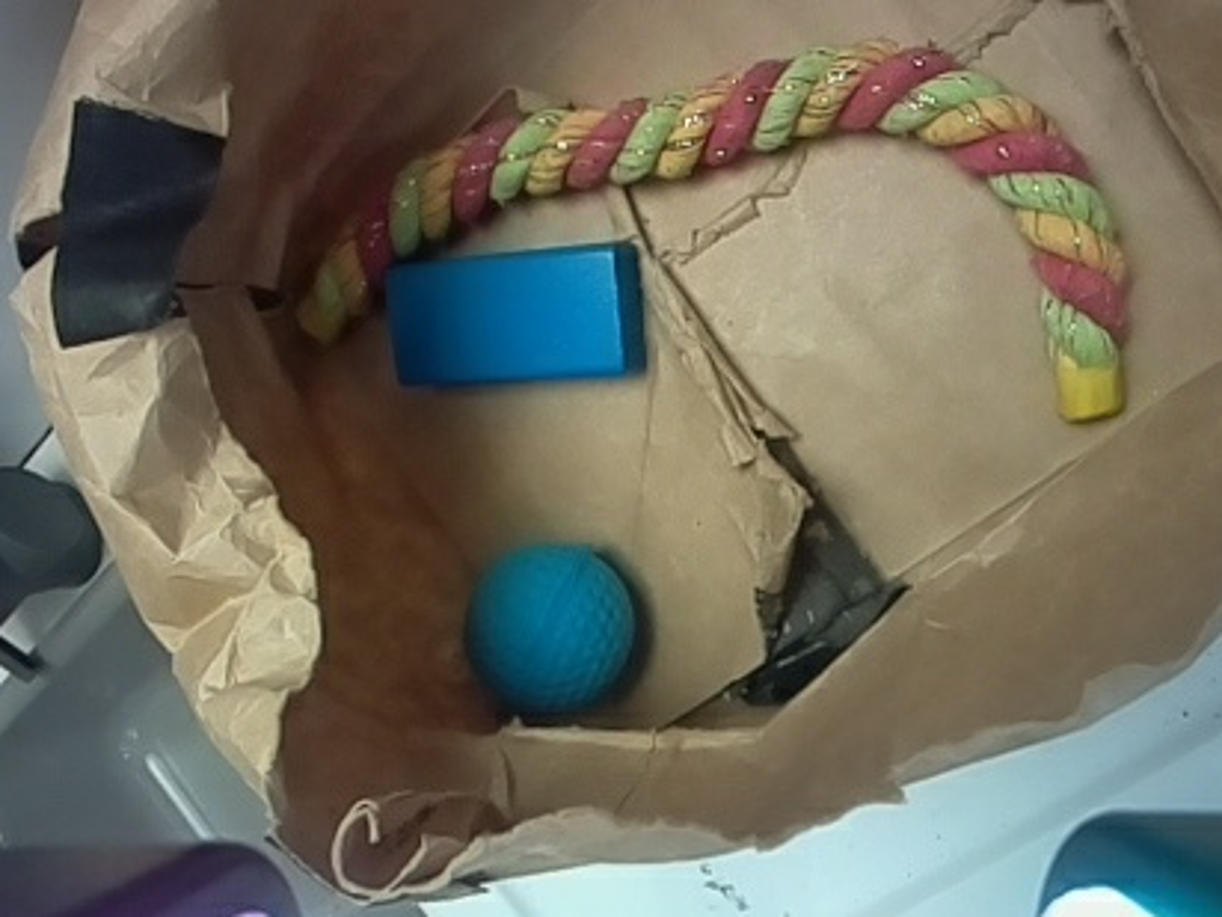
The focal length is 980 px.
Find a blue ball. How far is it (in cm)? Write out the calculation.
Position in the image: (550, 618)
Edges: (467, 630), (633, 630)
Apparent span = 633 − 467 = 166 px
Real span ≈ 4.0 cm
Depth = focal length × real span / apparent span = 980 × 4.0 / 166 = 23.6 cm
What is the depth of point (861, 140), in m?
0.22
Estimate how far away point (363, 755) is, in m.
0.16
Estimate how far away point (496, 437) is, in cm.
25.9
